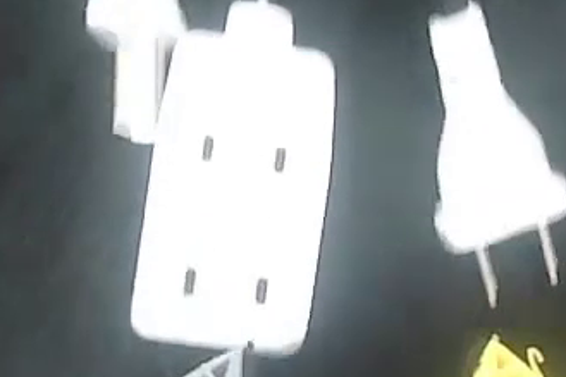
Does hugging the right side of the frame give less or more clearance from the white two-prong plug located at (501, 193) than hugging the left side?
A: less
B: more
A
With the least rotation, the arm should get the white two-prong plug off the edge of the image. Should the camera yaw right or left?
A: left
B: right
A
